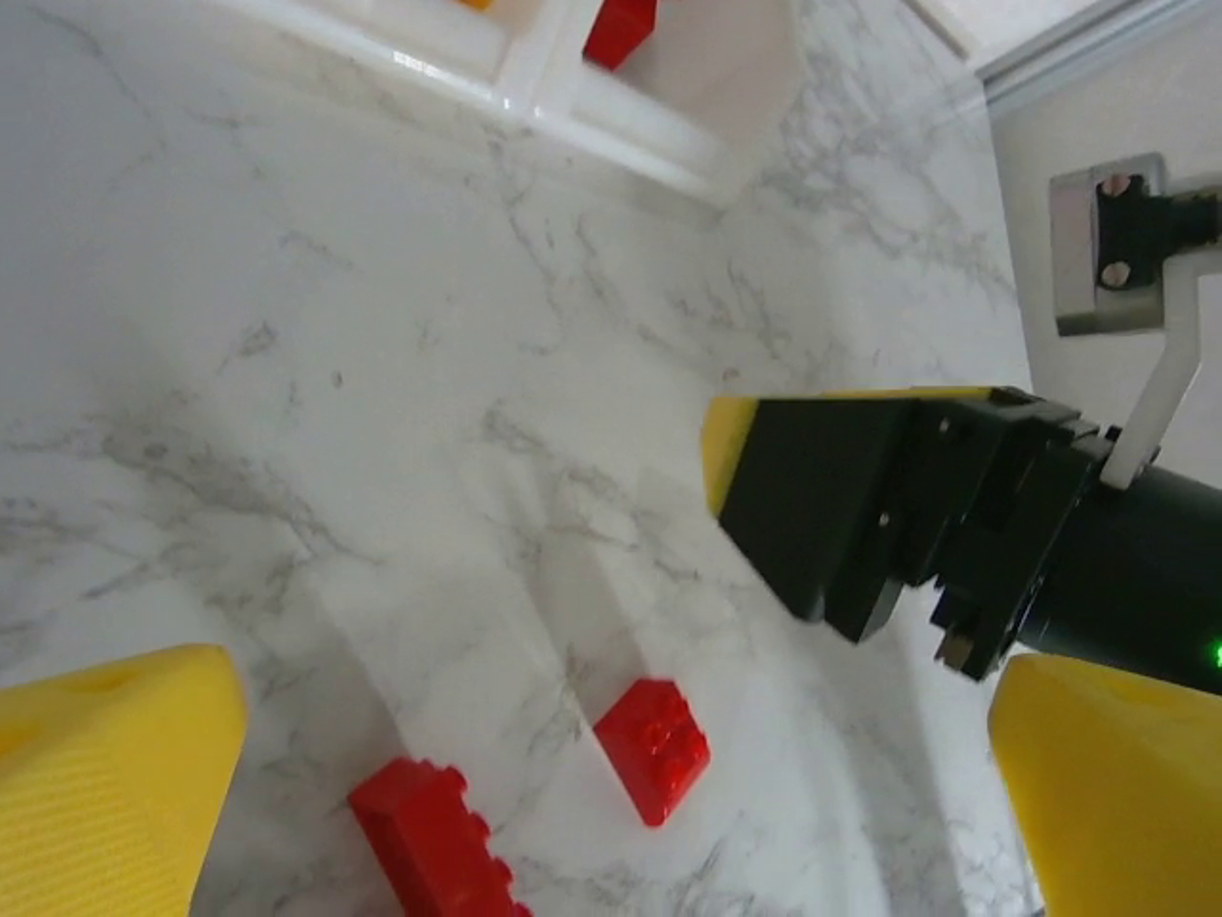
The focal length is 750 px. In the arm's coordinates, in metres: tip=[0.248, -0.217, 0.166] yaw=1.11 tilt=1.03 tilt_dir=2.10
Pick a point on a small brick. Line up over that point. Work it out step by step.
Small brick: pixel (655, 747)
Going straight down, the gripper lands at: (240, 673)
Gap right in the picture: about 0.140 m
Gap up in the picture: about -0.024 m
Picture right, in the arm's axes = (cos(yaw), sin(yaw)) = (cos(1.11), sin(1.11)) = (0.445, 0.896)
Picture up, in the arm's axes = (-sin(yaw), cos(yaw)) = (-0.896, 0.445)
Move = gap right * picture right + gap up * picture up = 0.140 * (0.445, 0.896) + (-0.024) * (-0.896, 0.445) = (0.084, 0.115) m
Goal = tip + move = (0.248, -0.217) + (0.084, 0.115) = (0.332, -0.102) m
Length of the move = sqrt(0.084^2 + 0.115^2) = 0.142 m
Lined up before moving (within 0.02 m)? 0.142 >= 0.02, so no
